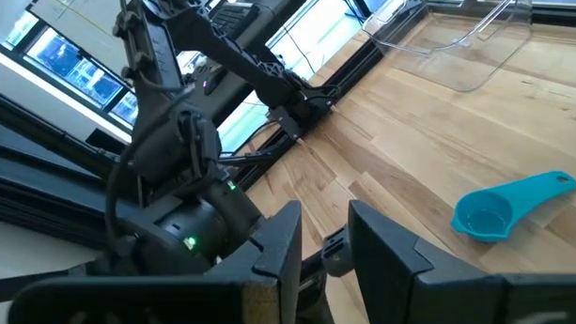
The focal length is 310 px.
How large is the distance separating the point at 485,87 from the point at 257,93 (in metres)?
0.407

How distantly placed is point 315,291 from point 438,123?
0.358 metres

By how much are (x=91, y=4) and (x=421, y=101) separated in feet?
10.220

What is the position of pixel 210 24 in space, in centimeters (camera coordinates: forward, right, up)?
(44.8, -11.3, 20.1)

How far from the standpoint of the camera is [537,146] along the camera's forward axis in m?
0.374

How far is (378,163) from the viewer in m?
0.528

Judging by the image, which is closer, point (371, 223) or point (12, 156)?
point (371, 223)

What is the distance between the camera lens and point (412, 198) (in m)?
0.450

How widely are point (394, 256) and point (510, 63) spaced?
21.55 inches

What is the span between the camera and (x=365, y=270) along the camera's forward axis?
86 mm

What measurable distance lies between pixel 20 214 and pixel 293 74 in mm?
2908

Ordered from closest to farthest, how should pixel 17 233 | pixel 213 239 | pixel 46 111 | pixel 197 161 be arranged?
1. pixel 213 239
2. pixel 197 161
3. pixel 17 233
4. pixel 46 111

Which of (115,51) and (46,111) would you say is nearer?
(115,51)

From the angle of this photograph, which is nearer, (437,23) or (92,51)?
(437,23)

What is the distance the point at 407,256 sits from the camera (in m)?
0.065

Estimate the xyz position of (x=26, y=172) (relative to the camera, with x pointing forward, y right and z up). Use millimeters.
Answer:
(2575, -2164, -85)

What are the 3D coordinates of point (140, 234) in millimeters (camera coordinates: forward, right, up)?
(208, -99, -49)

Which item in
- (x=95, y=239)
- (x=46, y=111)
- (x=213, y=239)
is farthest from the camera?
(x=46, y=111)

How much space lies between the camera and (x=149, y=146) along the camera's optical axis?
10.90 inches

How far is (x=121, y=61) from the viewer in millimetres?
2941

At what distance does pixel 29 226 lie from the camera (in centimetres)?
257.3

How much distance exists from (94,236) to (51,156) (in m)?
0.824

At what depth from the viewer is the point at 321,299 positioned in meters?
0.284
